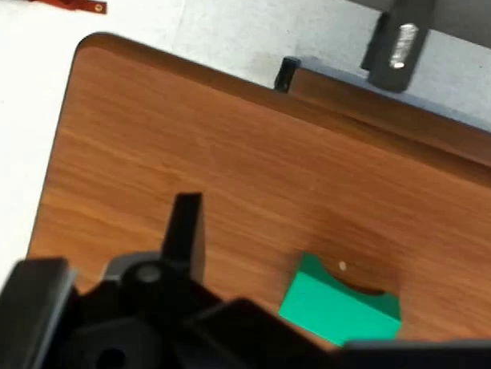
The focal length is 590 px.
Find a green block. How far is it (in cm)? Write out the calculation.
Pixel: (343, 314)
Edges: (291, 283), (395, 335)
Apparent span = sqrt((395 - 291)^2 + (335 - 283)^2) = 116 px
Physical span: about 6.2 cm
Depth = focal length * physical span / apparent span = 590 * 6.2 / 116 = 31.5 cm
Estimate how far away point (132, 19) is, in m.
1.160
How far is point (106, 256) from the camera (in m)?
0.374
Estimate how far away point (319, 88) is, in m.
0.988
